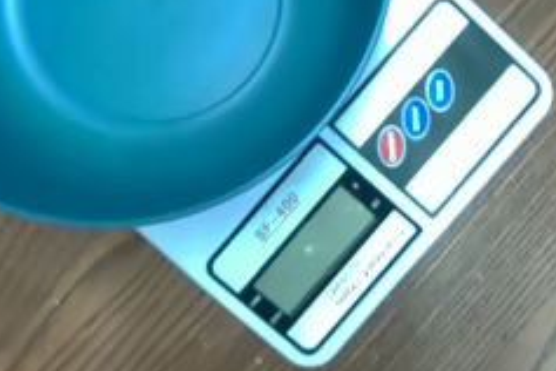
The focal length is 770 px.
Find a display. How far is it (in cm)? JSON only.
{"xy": [341, 221], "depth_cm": 29.8}
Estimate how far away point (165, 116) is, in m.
0.277
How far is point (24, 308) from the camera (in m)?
0.317
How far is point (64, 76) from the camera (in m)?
0.275
